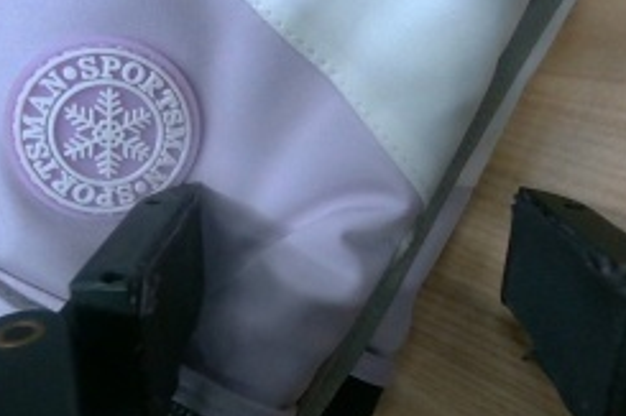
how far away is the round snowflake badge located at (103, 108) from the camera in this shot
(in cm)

9 cm

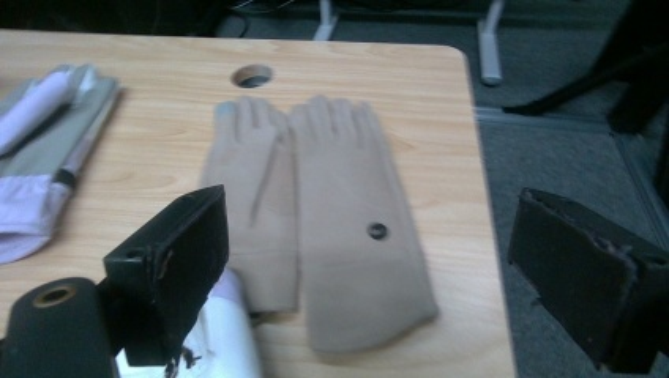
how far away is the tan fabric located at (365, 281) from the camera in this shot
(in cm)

23 cm

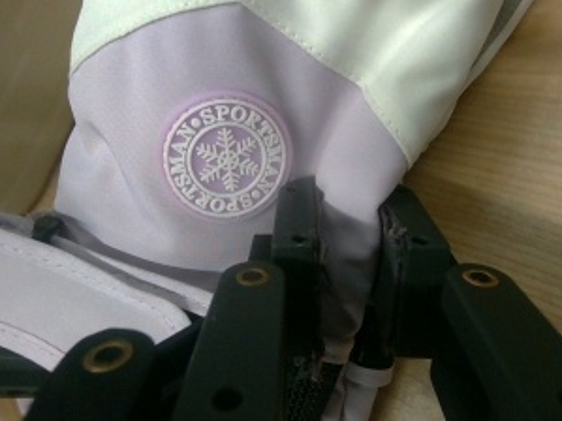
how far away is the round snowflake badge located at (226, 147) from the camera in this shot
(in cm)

9 cm

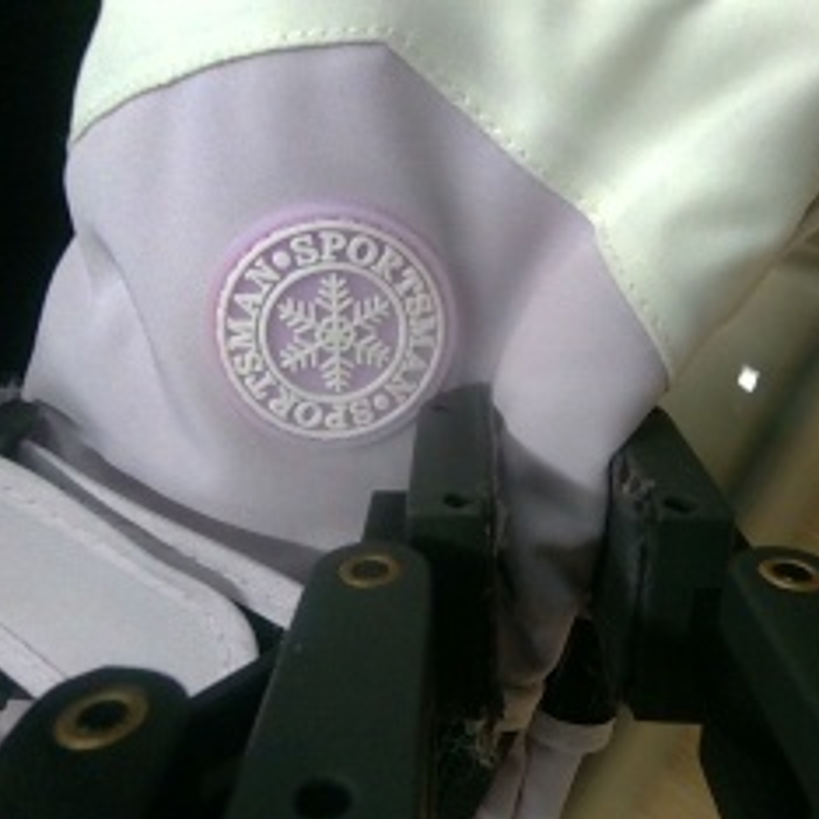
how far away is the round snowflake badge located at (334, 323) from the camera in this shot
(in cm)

9 cm

